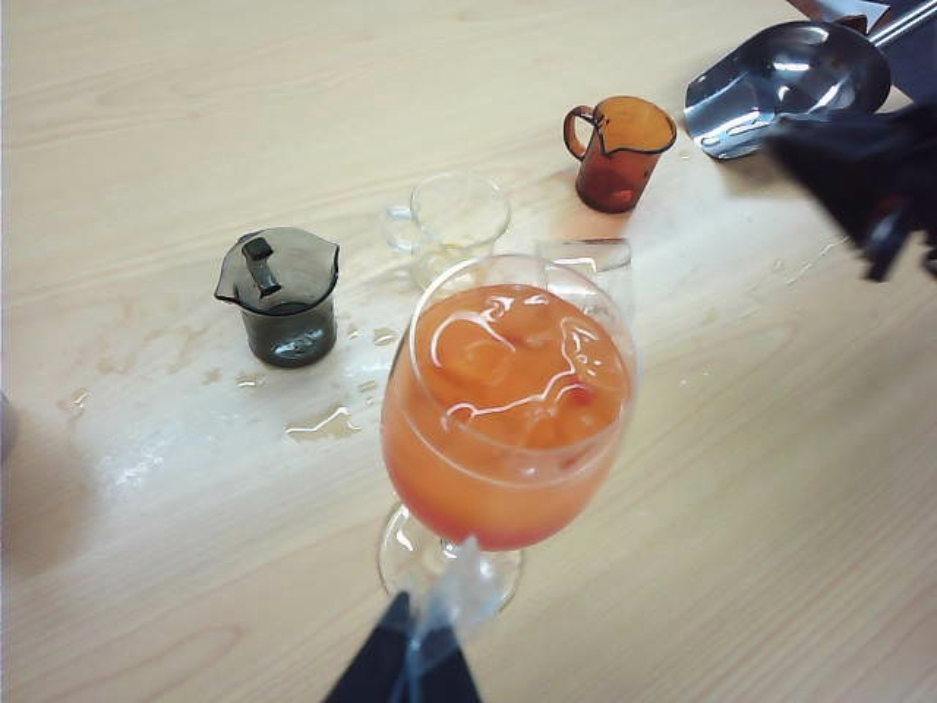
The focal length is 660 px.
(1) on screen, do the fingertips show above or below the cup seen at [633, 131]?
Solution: below
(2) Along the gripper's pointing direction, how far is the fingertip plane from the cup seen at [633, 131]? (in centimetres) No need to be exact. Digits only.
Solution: 43
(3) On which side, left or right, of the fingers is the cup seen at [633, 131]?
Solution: right
